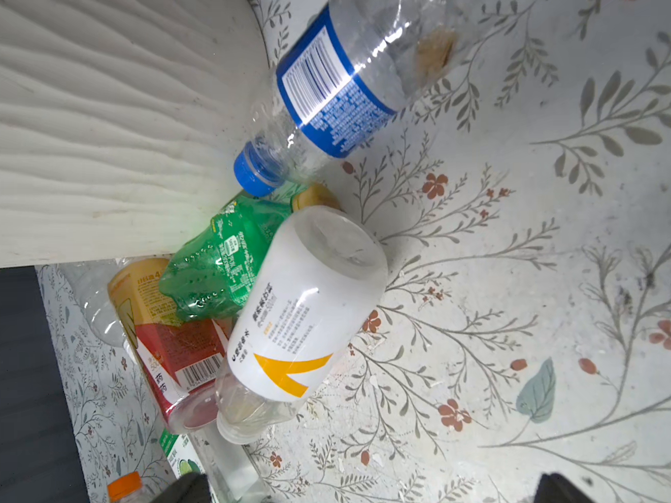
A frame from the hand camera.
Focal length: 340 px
Operator: Say someone nudges the bin @ x=61, y=132 straight away from the middle of the picture. Would it slide left or right?
Robot: Left
Operator: Gust hitting the bin @ x=61, y=132 on its outward-facing side: would it move right or left in the photo?
Robot: Right
